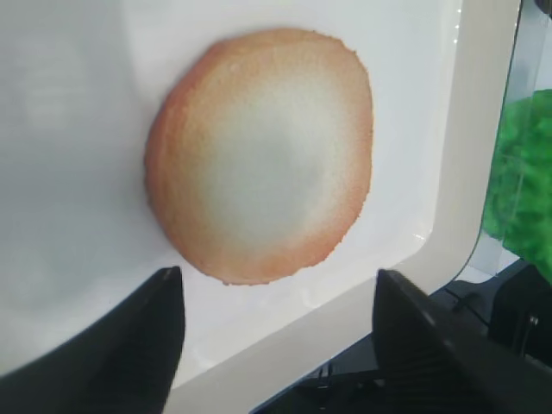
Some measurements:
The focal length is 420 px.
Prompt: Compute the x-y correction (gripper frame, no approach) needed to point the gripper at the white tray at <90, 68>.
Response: left: 2.1 in; up: 2.3 in

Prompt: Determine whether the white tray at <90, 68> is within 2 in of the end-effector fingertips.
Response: no

